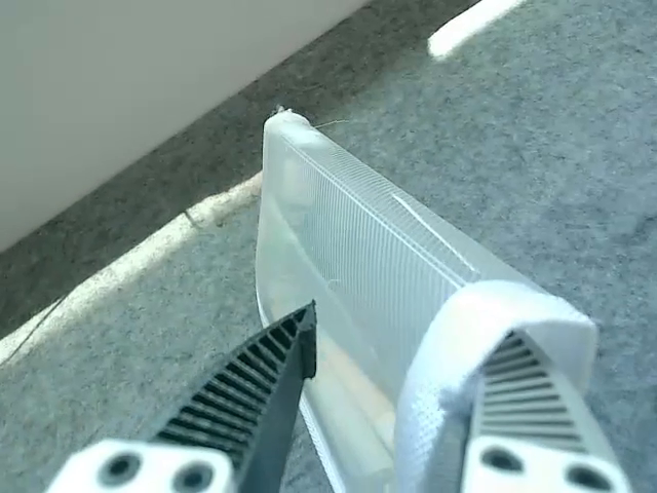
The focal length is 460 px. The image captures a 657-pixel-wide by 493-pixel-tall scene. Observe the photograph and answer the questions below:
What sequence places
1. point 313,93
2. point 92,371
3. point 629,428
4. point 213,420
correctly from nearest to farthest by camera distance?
point 213,420
point 629,428
point 92,371
point 313,93

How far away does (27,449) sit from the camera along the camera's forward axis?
11.72 inches

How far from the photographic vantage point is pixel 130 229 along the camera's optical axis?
1.277ft

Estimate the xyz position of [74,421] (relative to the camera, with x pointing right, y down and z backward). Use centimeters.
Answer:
(-16.3, 11.3, -30.0)

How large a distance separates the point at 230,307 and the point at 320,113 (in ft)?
0.634

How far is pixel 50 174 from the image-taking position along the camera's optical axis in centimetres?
40.2

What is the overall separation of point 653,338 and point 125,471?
0.256 metres

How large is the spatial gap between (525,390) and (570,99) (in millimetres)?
317

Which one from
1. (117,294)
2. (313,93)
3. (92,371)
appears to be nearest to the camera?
(92,371)

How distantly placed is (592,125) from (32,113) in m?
0.417

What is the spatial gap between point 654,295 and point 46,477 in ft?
1.202

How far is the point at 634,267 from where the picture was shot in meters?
0.259

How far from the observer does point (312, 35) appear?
46.7cm

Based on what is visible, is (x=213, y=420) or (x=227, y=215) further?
(x=227, y=215)

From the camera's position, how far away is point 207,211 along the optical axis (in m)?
0.378

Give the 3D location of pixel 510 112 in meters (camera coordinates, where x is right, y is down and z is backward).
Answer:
(0.137, -0.100, -0.349)

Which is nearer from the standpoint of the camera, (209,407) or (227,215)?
(209,407)

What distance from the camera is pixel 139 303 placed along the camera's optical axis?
341 mm

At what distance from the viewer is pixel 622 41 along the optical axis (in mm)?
359

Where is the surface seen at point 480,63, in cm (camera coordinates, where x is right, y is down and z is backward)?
(12.8, -15.3, -39.0)

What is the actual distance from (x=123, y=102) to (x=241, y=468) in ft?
1.289

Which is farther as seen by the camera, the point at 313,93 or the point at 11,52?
the point at 313,93

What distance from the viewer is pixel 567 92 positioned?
0.344 metres
